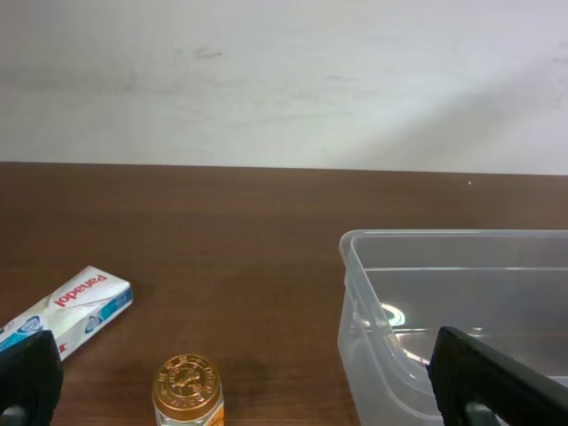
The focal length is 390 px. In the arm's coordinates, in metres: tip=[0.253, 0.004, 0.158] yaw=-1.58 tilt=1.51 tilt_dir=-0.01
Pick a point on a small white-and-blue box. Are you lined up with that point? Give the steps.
Small white-and-blue box: pixel (49, 318)
Spot straight below the gripper: below the image
Error right in the image ≈ -0.146 m
Error up in the image ≈ 0.146 m
Image right, in the arm's axes = (cos(yaw), sin(yaw)) = (cos(-1.58), sin(-1.58)) = (-0.009, -1.000)
Image up, in the arm's axes = (-sin(yaw), cos(yaw)) = (1.000, -0.009)
Move = error right × image right + error up × image up = -0.146 × (-0.009, -1.000) + 0.146 × (1.000, -0.009) = (0.147, 0.145) m
Target = tip + move = (0.253, 0.004) + (0.147, 0.145) = (0.400, 0.149) m
Length of the move = √(0.147² + 0.145²) = 0.206 m
Lined up (within 0.02 m)? 0.206 ≥ 0.02, so no
